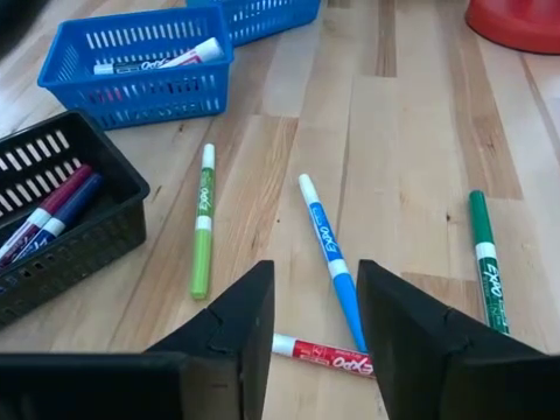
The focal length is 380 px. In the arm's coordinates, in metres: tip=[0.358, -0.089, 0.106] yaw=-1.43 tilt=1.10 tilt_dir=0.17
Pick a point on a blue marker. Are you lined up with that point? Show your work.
Blue marker: at (344, 286)
Where the gripper would land if lowered vertically: (315, 401)
Gap right in the picture ≈ 0.021 m
Gap up in the picture ≈ 0.060 m
Picture right, in the arm's axes = (cos(yaw), sin(yaw)) = (cos(-1.43), sin(-1.43)) = (0.140, -0.990)
Picture up, in the arm's axes = (-sin(yaw), cos(yaw)) = (0.990, 0.140)
Move = gap right · picture right + gap up · picture up = 0.021 · (0.140, -0.990) + 0.060 · (0.990, 0.140) = (0.062, -0.012) m
Target = tip + move = (0.358, -0.089) + (0.062, -0.012) = (0.420, -0.101) m
Length of the move = √(0.062² + (-0.012)²) = 0.063 m
Lined up (within 0.02 m)? 0.063 ≥ 0.02, so no
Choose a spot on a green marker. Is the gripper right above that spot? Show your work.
Green marker: at (202, 249)
Where the gripper would land if lowered vertically: (315, 401)
Gap right in the picture ≈ -0.067 m
Gap up in the picture ≈ 0.088 m
Picture right, in the arm's axes = (cos(yaw), sin(yaw)) = (cos(-1.43), sin(-1.43)) = (0.140, -0.990)
Picture up, in the arm's axes = (-sin(yaw), cos(yaw)) = (0.990, 0.140)
Move = gap right · picture right + gap up · picture up = -0.067 · (0.140, -0.990) + 0.088 · (0.990, 0.140) = (0.078, 0.079) m
Target = tip + move = (0.358, -0.089) + (0.078, 0.079) = (0.436, -0.010) m
Length of the move = √(0.078² + 0.079²) = 0.111 m
Lined up (within 0.02 m)? 0.111 ≥ 0.02, so no
